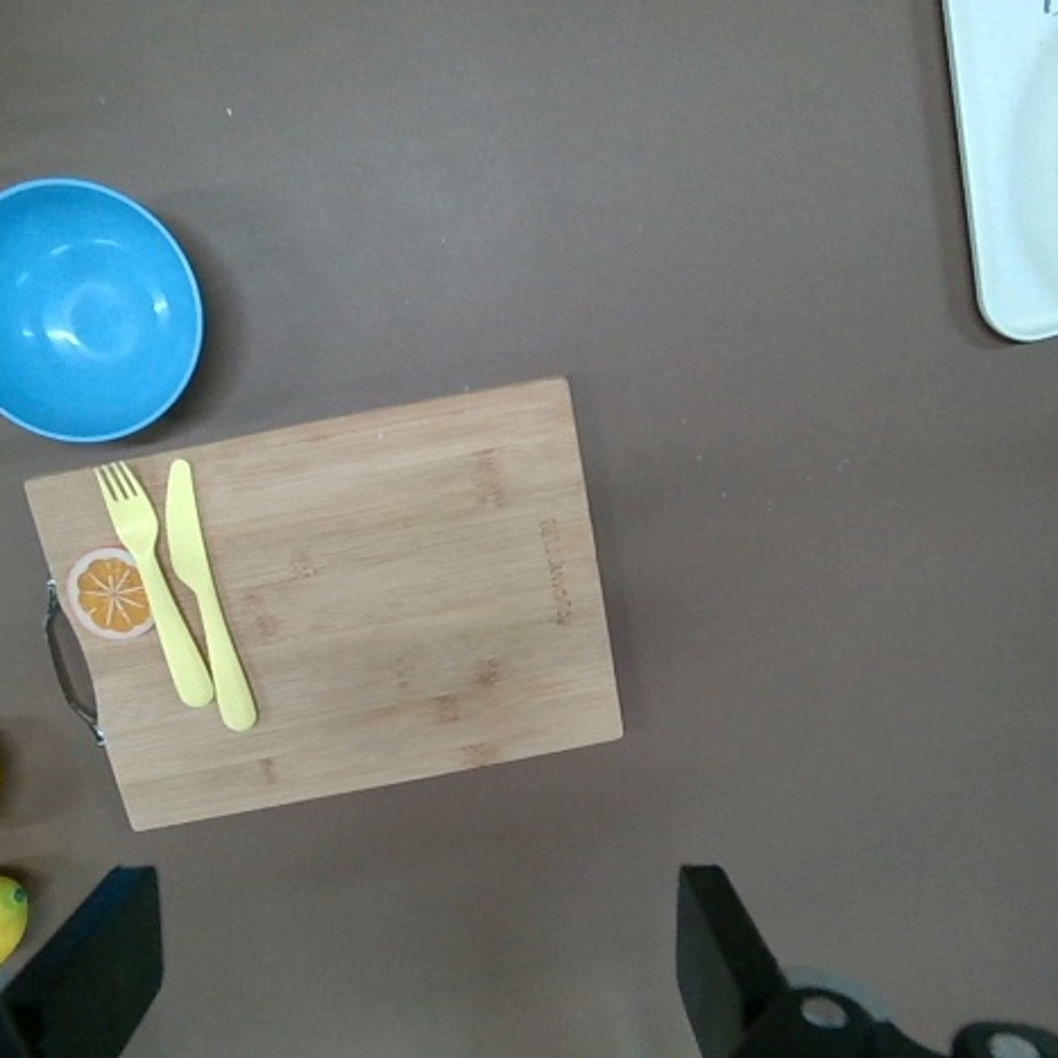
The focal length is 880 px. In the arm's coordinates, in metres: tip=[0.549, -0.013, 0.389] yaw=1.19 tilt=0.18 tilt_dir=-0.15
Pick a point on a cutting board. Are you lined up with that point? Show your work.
Cutting board: pixel (406, 567)
Spot straight below the gripper: (432, 494)
Gap right in the picture: about -0.018 m
Gap up in the picture: about -0.045 m
Picture right, in the arm's axes = (cos(yaw), sin(yaw)) = (cos(1.19), sin(1.19)) = (0.372, 0.928)
Picture up, in the arm's axes = (-sin(yaw), cos(yaw)) = (-0.928, 0.372)
Move = gap right * picture right + gap up * picture up = -0.018 * (0.372, 0.928) + (-0.045) * (-0.928, 0.372) = (0.035, -0.033) m
Target = tip + move = (0.549, -0.013) + (0.035, -0.033) = (0.584, -0.046) m
Distance to move = sqrt(0.035^2 + (-0.033)^2) = 0.048 m
Lined up (within 0.02 m)? 0.048 >= 0.02, so no
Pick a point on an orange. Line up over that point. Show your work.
Orange: pixel (103, 583)
Spot straight below the gripper: (432, 494)
Gap right in the picture: about -0.201 m
Gap up in the picture: about -0.046 m
Picture right, in the arm's axes = (cos(yaw), sin(yaw)) = (cos(1.19), sin(1.19)) = (0.372, 0.928)
Picture up, in the arm's axes = (-sin(yaw), cos(yaw)) = (-0.928, 0.372)
Move = gap right * picture right + gap up * picture up = -0.201 * (0.372, 0.928) + (-0.046) * (-0.928, 0.372) = (-0.032, -0.204) m
Target = tip + move = (0.549, -0.013) + (-0.032, -0.204) = (0.517, -0.217) m
Distance to move = sqrt((-0.032)^2 + (-0.204)^2) = 0.206 m
Lined up already (within 0.02 m)? 0.206 >= 0.02, so no
